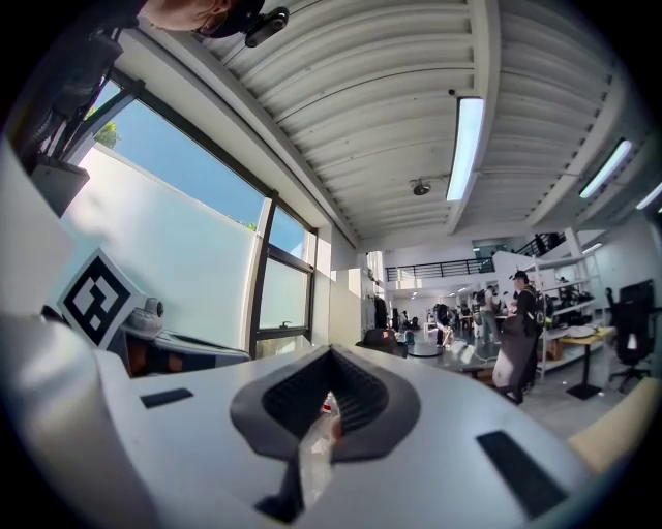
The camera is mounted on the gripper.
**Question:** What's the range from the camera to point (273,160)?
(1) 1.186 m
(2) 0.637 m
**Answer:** (1) 1.186 m

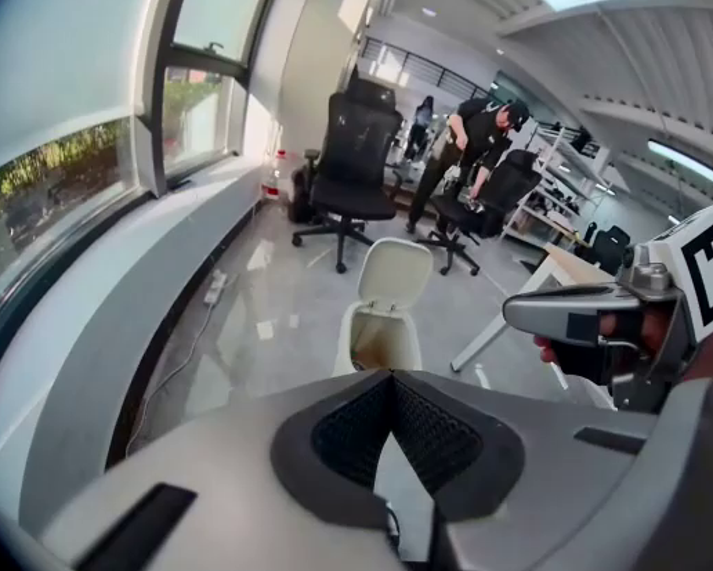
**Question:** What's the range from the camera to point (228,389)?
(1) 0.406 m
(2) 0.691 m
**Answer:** (2) 0.691 m

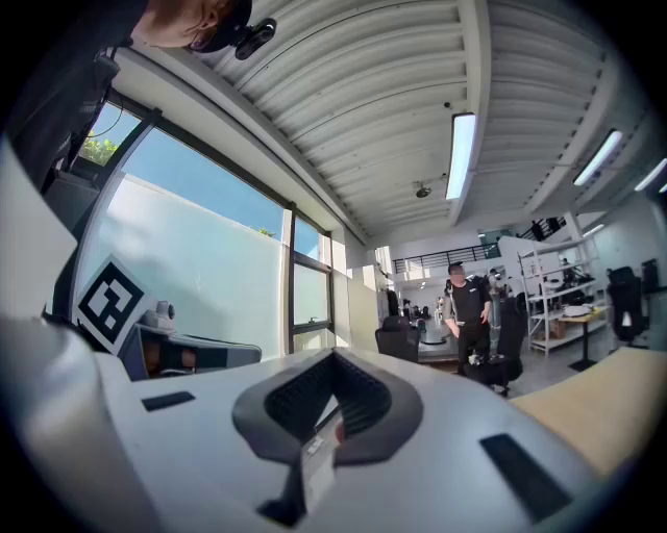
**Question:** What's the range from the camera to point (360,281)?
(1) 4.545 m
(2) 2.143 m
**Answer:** (2) 2.143 m

